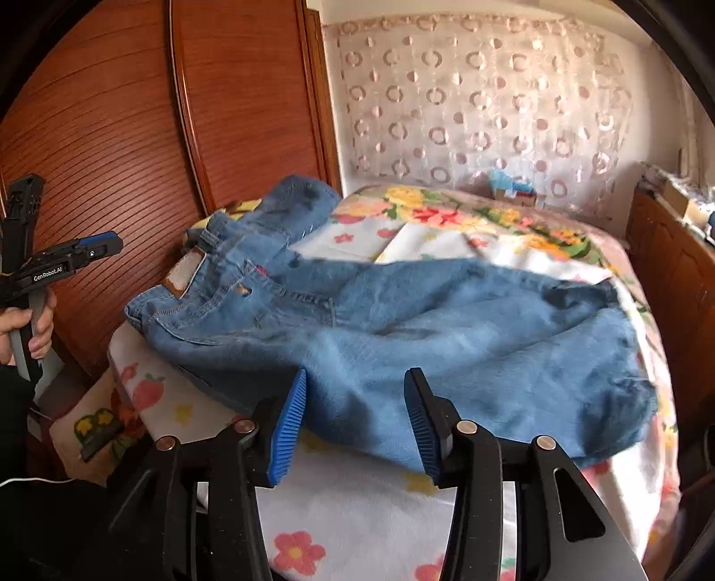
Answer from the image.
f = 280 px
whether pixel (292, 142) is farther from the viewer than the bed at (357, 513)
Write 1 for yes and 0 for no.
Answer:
1
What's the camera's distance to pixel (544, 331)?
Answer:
Maybe 21.0 centimetres.
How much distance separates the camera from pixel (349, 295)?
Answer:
Close to 26.9 centimetres.
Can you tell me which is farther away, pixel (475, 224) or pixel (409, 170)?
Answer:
Probably pixel (409, 170).
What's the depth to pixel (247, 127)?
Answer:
That's 83.2 centimetres.
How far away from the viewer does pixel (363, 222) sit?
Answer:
It's about 44.4 centimetres away.
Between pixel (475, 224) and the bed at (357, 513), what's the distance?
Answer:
Best guess: 110.5 centimetres.
